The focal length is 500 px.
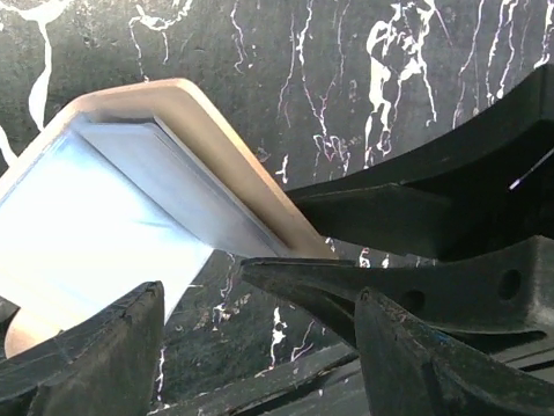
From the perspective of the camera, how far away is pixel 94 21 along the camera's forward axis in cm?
20.4

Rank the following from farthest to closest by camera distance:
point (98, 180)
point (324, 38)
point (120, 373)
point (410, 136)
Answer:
point (410, 136), point (324, 38), point (98, 180), point (120, 373)

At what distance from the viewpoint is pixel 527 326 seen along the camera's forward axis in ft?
0.362

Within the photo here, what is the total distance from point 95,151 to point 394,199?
126 millimetres

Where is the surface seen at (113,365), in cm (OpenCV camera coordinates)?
(-3.4, 3.3, 10.1)

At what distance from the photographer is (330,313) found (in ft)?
0.605

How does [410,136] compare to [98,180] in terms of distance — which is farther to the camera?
[410,136]

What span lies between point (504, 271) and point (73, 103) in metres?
0.172

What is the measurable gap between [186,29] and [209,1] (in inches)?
0.68

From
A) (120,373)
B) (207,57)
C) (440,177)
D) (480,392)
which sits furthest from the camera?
(207,57)

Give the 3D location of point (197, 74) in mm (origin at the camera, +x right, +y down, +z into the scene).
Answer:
(-38, -62, 238)

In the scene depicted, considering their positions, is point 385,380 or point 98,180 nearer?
point 385,380

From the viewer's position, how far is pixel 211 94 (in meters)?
0.245

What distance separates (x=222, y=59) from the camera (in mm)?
244

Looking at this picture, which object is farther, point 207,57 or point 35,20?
point 207,57

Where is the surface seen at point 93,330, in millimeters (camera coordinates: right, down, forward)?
(-38, 25, 101)

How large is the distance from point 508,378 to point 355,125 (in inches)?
9.63

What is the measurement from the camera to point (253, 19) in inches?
9.78

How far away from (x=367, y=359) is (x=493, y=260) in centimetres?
4.2

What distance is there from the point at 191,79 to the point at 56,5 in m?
0.065

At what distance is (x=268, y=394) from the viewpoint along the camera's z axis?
33.2 cm

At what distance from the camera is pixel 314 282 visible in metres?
0.176

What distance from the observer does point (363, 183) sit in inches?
7.16
